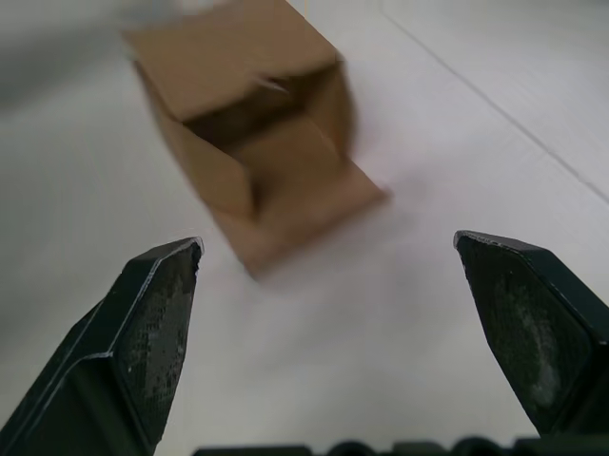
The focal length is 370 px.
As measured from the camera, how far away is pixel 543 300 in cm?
6.7

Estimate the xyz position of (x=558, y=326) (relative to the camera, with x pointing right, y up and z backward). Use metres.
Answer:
(0.043, -0.017, -0.064)

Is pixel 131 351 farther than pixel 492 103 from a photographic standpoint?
No

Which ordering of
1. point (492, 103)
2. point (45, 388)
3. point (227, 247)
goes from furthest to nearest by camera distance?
point (492, 103)
point (227, 247)
point (45, 388)

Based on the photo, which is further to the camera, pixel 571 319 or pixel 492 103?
pixel 492 103

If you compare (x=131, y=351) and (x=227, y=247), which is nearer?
(x=131, y=351)

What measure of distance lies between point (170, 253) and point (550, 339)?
7.6 cm

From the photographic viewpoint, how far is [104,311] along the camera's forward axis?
0.07 metres

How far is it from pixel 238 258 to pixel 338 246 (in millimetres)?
53

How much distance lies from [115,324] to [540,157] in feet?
0.90

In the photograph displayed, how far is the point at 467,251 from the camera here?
0.316 feet

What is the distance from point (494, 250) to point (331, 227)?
0.422ft

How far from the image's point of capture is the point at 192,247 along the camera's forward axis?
0.316ft

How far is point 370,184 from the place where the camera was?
0.23 m

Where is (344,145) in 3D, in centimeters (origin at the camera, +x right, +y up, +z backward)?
(2.4, 5.0, -23.5)

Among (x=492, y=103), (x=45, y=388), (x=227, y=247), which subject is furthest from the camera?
(x=492, y=103)

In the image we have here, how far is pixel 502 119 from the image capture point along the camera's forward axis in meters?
0.27

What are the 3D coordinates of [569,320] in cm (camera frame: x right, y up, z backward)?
(4.4, -1.6, -6.2)

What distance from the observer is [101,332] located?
0.06 metres

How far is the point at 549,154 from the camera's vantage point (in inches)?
9.86

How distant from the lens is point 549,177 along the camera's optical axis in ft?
0.79

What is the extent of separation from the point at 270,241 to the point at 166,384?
13.3 cm
